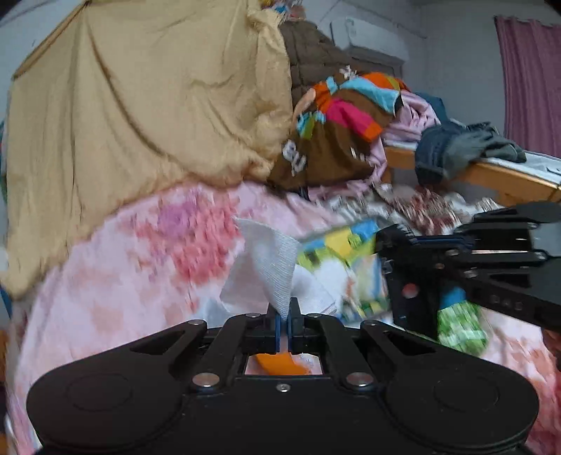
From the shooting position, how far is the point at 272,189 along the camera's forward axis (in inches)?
32.05

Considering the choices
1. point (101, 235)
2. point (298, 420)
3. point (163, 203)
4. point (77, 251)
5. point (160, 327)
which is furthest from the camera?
point (163, 203)

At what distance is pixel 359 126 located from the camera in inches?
25.51

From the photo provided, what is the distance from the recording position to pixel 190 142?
79.6cm

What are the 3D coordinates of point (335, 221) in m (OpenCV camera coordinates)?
(0.128, -0.049, 0.638)

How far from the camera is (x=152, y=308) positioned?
42.7 centimetres

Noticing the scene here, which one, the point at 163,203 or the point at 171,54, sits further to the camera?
the point at 171,54

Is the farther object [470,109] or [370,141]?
[470,109]

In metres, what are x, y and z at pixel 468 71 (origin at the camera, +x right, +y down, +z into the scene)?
(1.884, -1.733, 1.736)

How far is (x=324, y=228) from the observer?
2.080 ft

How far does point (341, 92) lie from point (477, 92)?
2333 millimetres

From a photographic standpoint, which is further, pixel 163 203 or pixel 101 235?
pixel 163 203

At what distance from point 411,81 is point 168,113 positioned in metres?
2.27

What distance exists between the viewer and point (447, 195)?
1.707 feet

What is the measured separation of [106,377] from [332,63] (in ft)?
3.68

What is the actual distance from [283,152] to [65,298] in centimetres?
68.3

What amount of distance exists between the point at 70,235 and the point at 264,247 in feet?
2.35

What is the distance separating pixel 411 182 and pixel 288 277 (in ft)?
2.19

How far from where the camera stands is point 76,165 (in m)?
0.61

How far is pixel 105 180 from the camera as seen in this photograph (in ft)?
2.11

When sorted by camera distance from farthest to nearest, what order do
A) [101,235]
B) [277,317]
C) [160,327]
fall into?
[101,235]
[160,327]
[277,317]

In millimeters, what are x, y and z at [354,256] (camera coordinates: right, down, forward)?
(146, 30, 531)

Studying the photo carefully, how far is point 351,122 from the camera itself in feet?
2.16
